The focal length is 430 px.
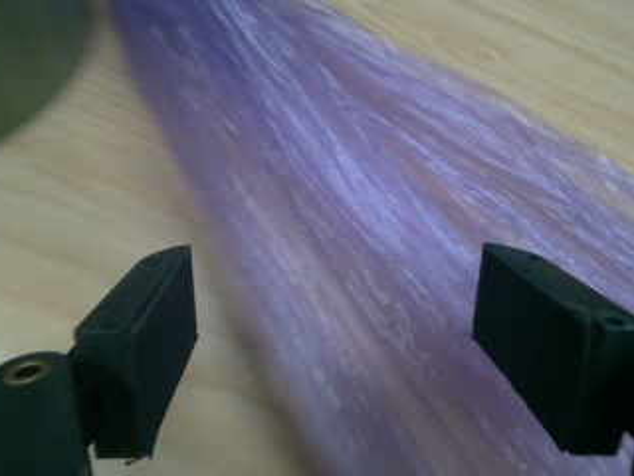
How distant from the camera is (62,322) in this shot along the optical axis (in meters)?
0.114

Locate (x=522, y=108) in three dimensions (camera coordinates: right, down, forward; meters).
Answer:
(0.088, -0.056, 0.189)

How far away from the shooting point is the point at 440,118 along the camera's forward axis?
0.178 metres

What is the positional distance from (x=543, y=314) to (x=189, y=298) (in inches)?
2.68

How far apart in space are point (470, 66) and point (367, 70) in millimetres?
50

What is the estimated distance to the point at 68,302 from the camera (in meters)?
0.117

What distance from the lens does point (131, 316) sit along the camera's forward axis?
6.6 cm

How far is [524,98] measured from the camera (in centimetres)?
19.3

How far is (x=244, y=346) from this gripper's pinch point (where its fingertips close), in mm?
34

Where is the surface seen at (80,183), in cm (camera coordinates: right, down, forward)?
(-7.7, -1.8, 13.5)

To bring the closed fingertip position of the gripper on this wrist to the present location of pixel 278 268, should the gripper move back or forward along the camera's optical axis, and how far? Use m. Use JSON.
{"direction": "forward", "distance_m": 0.021}

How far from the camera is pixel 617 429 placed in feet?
0.226

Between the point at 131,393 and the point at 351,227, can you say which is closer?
the point at 131,393

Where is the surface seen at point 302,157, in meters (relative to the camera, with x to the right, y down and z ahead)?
(-0.006, -0.029, 0.156)

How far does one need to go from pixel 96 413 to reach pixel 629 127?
0.228 metres

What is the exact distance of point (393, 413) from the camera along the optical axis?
0.388 ft

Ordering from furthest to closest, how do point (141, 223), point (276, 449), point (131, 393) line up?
point (141, 223) > point (276, 449) > point (131, 393)

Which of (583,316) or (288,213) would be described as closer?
(583,316)

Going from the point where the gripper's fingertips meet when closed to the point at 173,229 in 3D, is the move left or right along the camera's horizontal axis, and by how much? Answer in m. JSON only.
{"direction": "left", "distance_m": 0.049}

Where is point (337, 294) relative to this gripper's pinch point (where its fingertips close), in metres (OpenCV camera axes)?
(0.003, 0.011, 0.020)

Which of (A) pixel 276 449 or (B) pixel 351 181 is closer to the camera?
(A) pixel 276 449

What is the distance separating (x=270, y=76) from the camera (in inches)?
6.80

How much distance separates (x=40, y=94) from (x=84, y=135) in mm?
19

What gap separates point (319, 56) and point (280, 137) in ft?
0.164

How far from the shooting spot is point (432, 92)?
0.606ft

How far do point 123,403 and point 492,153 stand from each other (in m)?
0.158

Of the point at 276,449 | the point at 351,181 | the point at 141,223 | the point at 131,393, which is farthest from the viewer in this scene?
the point at 351,181
